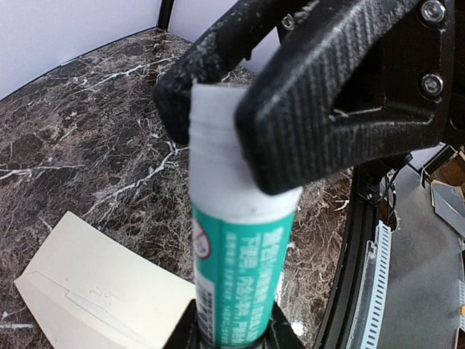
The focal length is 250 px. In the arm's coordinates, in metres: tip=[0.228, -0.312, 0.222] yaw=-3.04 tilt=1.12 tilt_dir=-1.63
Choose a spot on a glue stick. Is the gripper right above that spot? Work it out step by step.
Glue stick: pixel (236, 275)
Going straight down, the gripper lands at: (232, 308)
Error right in the picture ≈ -0.014 m
Error up in the picture ≈ 0.000 m
Picture right, in the arm's axes = (cos(yaw), sin(yaw)) = (cos(-3.04), sin(-3.04)) = (-0.995, -0.101)
Picture up, in the arm's axes = (-sin(yaw), cos(yaw)) = (0.101, -0.995)
Move = error right · picture right + error up · picture up = -0.014 · (-0.995, -0.101) + 0.000 · (0.101, -0.995) = (0.014, 0.001) m
Goal = tip + move = (0.228, -0.312) + (0.014, 0.001) = (0.242, -0.311) m
Length of the move = √(0.014² + 0.001²) = 0.014 m
Lined up (within 0.02 m)? 0.014 < 0.02, so yes
